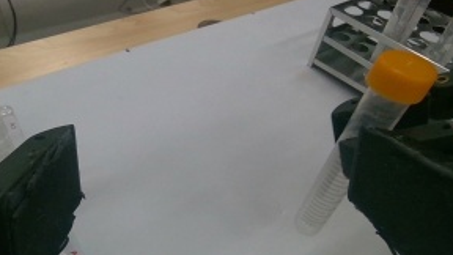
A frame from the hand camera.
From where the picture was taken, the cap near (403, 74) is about 0.12 m away.
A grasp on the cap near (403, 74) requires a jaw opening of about 0.02 m.
